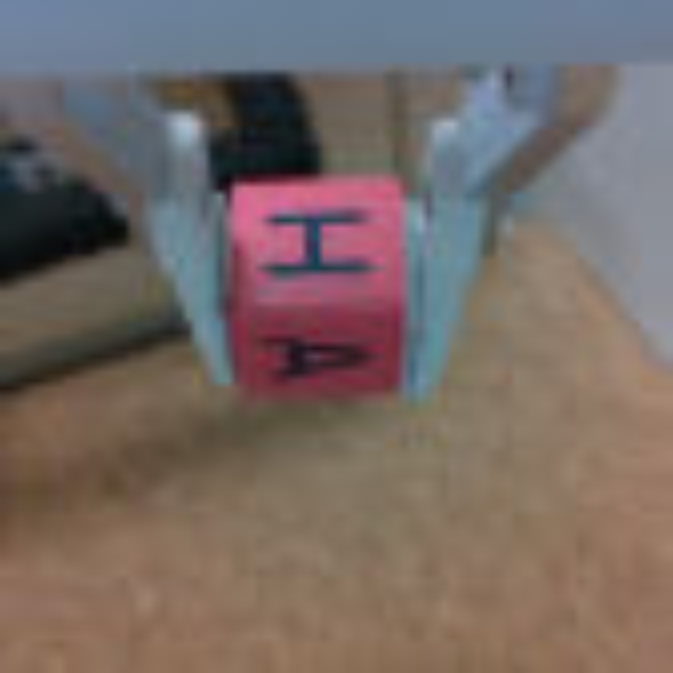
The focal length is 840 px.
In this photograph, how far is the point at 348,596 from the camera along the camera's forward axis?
37.9cm

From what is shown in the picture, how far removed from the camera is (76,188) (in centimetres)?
32.4

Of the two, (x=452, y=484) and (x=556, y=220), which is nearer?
(x=452, y=484)

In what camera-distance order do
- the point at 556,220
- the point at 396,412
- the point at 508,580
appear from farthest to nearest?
the point at 556,220, the point at 396,412, the point at 508,580

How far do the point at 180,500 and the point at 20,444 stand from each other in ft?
0.304

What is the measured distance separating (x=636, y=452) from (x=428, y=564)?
118mm

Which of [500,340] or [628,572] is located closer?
[628,572]

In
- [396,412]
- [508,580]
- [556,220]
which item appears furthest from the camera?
[556,220]

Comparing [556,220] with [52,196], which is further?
[556,220]

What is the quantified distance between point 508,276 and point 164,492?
0.226 metres

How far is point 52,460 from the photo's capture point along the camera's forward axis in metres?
0.429

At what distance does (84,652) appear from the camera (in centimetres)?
36.9

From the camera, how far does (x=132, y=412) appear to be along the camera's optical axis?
0.444 m

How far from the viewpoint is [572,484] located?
406 mm

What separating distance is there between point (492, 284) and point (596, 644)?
0.667 ft

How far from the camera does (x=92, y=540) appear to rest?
402mm

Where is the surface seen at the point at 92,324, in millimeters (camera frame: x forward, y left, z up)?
(451, 134, 7)

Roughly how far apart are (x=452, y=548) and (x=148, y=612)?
140mm

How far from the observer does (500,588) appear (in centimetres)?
37.7

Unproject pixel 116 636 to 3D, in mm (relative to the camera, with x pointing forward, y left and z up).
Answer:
(373, 100, -132)

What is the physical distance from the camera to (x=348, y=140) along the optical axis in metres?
0.424

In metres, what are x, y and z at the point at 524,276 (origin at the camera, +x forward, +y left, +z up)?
(0.485, -0.104, 0.035)

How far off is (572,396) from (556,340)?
3.6 centimetres
